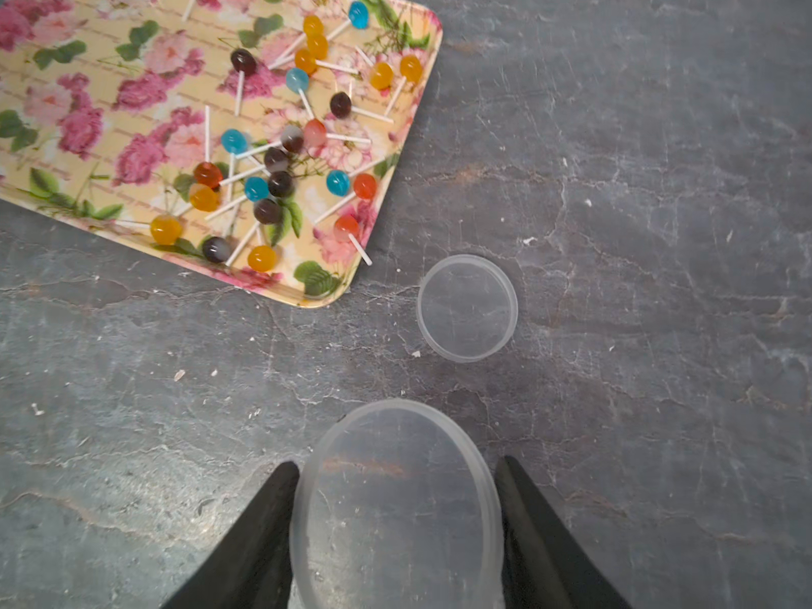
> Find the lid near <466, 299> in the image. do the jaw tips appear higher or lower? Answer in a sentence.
The jaw tips are lower in the image.
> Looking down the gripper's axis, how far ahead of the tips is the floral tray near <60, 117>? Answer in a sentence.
In the gripper's forward direction, the gap from the tips to the floral tray near <60, 117> measures 18.8 cm.
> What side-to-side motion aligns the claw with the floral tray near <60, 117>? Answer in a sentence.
The left-right offset of the floral tray near <60, 117> with respect to the end effector is 22.4 cm to the left.
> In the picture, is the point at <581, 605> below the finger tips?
Yes.
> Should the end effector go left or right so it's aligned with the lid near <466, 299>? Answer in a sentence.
Horizontally, the lid near <466, 299> is offset from the gripper to the right.
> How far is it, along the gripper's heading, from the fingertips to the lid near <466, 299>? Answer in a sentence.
Depth-wise, along the approach, the lid near <466, 299> lies in front of the fingers by 11.1 cm.
